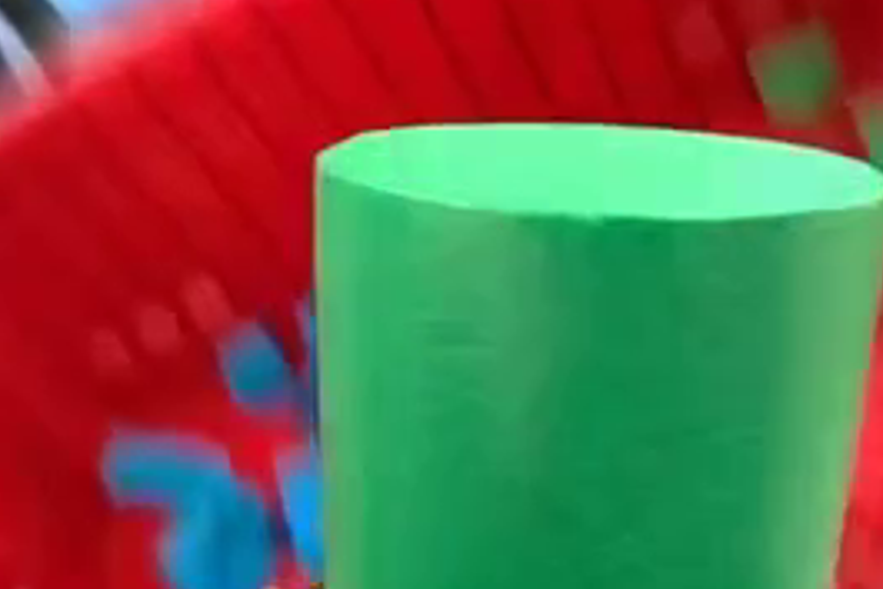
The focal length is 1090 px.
(1) In 'from the camera, the green cylinder at (x=601, y=284) is on the ___ of the small green block at (x=794, y=58)', which option is correct, right or left?
(A) right
(B) left
Solution: (B) left
(2) Assuming they are the same real size, which would fill more of this camera's frame, the green cylinder at (x=601, y=284) or the small green block at (x=794, y=58)?
(A) the small green block
(B) the green cylinder
Solution: (B) the green cylinder
(3) If a scanner read this picture from top to bottom, which of the small green block at (x=794, y=58) or the green cylinder at (x=601, y=284) would get scanned first?
(A) the small green block
(B) the green cylinder
Solution: (A) the small green block
(4) If things can only be pushed rightward in the camera's view, which of the green cylinder at (x=601, y=284) or the small green block at (x=794, y=58) should be pushed to widen the gap between them?
(A) the small green block
(B) the green cylinder
Solution: (A) the small green block
(5) In a Cartesian frame with y pointing up over the image, would subtracting the y of the green cylinder at (x=601, y=284) from the y of the small green block at (x=794, y=58) give a negative or positive number?
(A) positive
(B) negative
Solution: (A) positive
